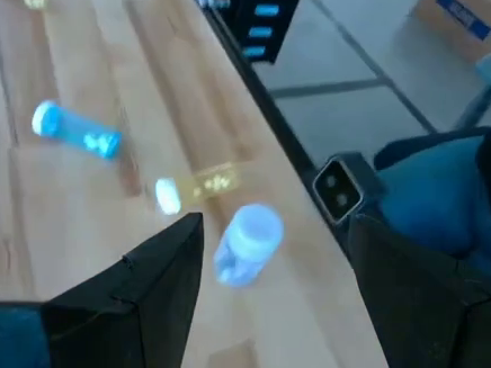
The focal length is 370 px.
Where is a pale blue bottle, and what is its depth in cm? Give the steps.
Pixel: (61, 125)
Endpoints: (33, 114), (118, 144)
Span in the image = sqrt((118 - 33)^2 + (144 - 114)^2) = 90 px
Physical span: about 6.5 cm
Depth = focal length * physical span / span in the image = 370 * 6.5 / 90 = 26.7 cm
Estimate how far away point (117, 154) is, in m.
0.295
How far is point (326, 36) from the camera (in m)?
2.075
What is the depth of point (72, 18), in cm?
38.2
